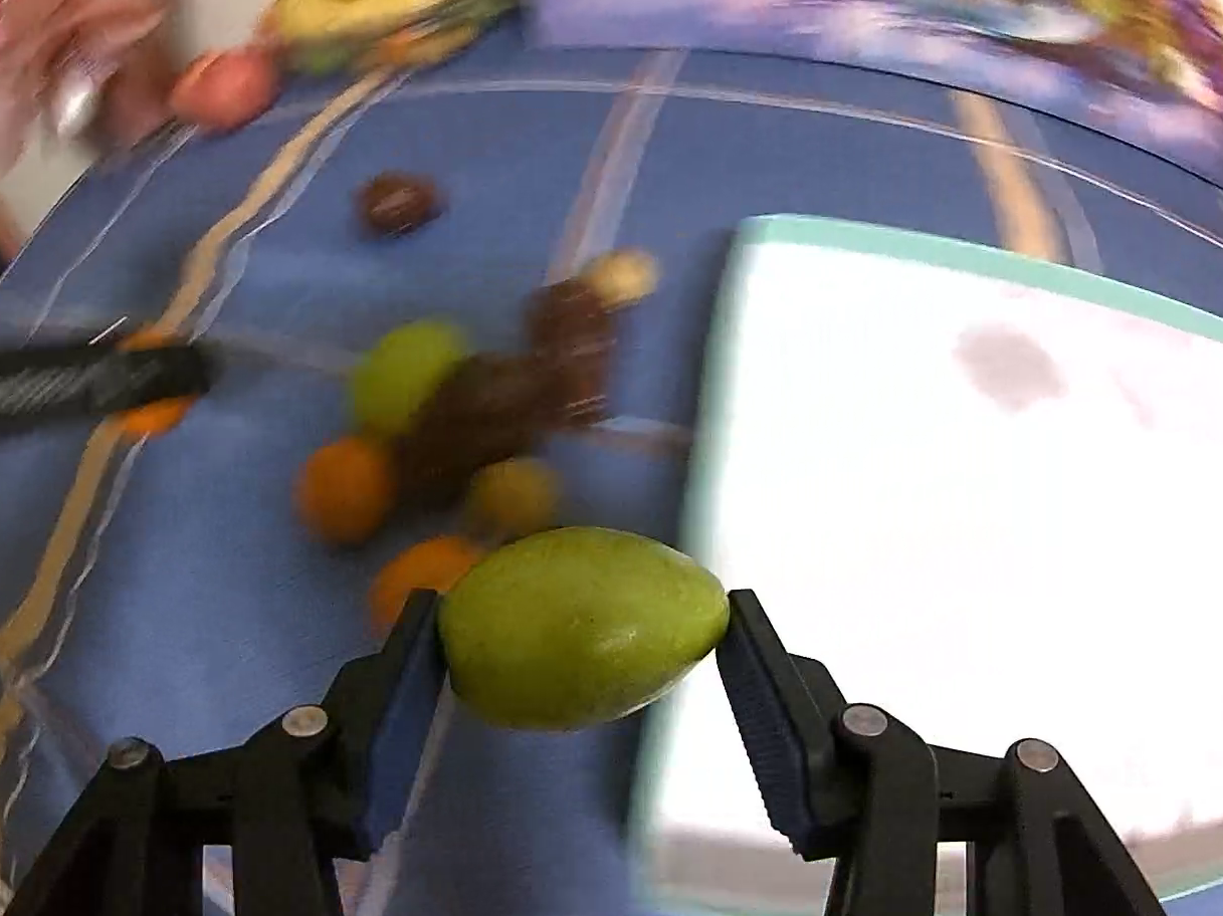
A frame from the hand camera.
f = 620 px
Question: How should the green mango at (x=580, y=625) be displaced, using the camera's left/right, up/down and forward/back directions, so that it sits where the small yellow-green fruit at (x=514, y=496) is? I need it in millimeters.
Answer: left: 20 mm / up: 13 mm / forward: 92 mm

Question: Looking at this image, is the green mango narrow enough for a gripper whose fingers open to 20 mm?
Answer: nope

